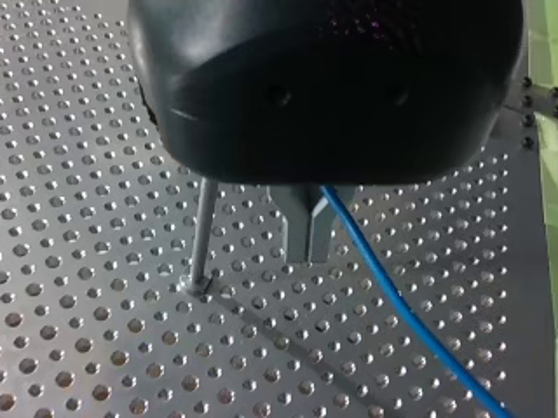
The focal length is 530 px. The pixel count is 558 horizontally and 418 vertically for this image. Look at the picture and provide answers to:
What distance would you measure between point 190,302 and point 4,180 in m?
0.146

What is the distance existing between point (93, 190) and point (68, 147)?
0.137 feet

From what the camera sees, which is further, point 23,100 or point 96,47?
point 96,47

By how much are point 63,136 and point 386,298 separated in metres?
0.243

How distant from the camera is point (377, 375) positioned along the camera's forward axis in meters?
0.303

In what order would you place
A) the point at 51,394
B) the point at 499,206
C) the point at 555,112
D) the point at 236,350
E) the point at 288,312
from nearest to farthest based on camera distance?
the point at 51,394
the point at 236,350
the point at 288,312
the point at 499,206
the point at 555,112

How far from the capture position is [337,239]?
358 mm

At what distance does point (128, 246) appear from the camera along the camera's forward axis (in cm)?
32.2

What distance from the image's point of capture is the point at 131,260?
323 mm

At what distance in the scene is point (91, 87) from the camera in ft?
1.308

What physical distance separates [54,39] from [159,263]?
225mm

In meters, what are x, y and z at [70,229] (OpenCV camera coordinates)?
(-0.127, 0.012, 0.322)

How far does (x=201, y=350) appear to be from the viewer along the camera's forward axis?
293mm

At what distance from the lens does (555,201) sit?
0.424 m

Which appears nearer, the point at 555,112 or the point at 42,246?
the point at 42,246

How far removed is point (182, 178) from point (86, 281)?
0.322 ft

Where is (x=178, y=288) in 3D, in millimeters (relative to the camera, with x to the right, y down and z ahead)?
(-59, 47, 312)

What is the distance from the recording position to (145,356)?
28.3 centimetres

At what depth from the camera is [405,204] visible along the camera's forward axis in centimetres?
39.0

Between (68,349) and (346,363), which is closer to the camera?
(68,349)

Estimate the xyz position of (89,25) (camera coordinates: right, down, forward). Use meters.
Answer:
(-0.157, -0.153, 0.444)

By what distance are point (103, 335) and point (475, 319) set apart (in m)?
0.227

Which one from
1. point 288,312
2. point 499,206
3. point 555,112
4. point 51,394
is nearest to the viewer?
point 51,394
